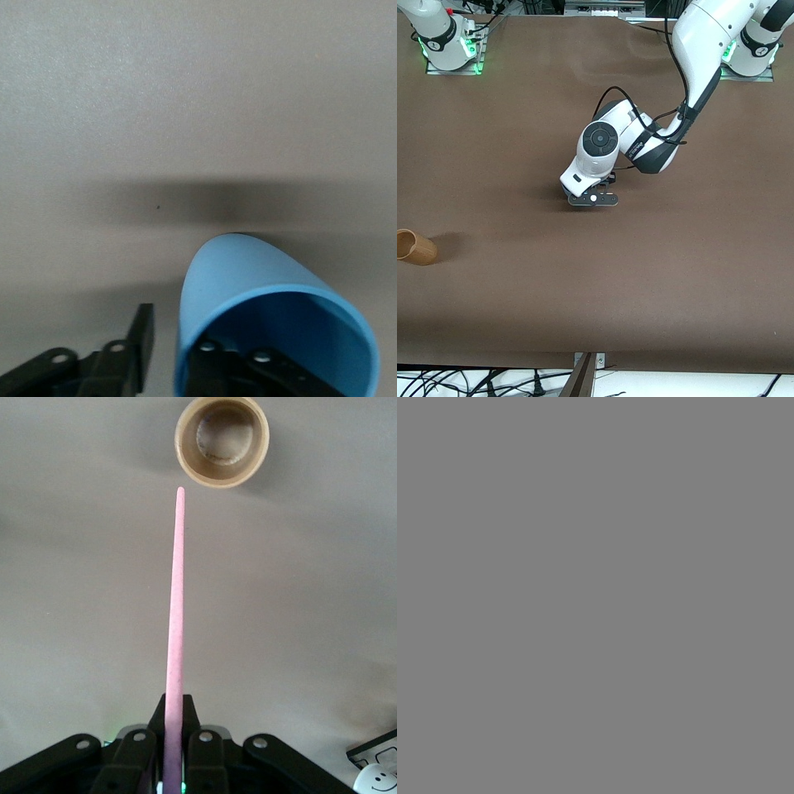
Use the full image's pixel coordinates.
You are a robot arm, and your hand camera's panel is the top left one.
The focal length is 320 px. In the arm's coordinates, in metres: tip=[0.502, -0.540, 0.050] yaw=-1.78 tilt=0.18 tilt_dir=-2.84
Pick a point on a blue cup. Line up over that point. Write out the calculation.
Blue cup: at (271, 331)
Spot straight below the gripper: (167, 271)
Error right in the image ~ 0.062 m
Error up in the image ~ -0.028 m
Image right, in the arm's axes = (cos(yaw), sin(yaw)) = (cos(-1.78), sin(-1.78)) = (-0.208, -0.978)
Image up, in the arm's axes = (-sin(yaw), cos(yaw)) = (0.978, -0.208)
Move = error right * image right + error up * image up = 0.062 * (-0.208, -0.978) + (-0.028) * (0.978, -0.208) = (-0.040, -0.055) m
New position = tip + move = (0.502, -0.540) + (-0.040, -0.055) = (0.462, -0.595) m
Length of the move = sqrt((-0.040)**2 + (-0.055)**2) = 0.068 m
Already lined up (within 0.02 m)? 0.068 >= 0.02, so no
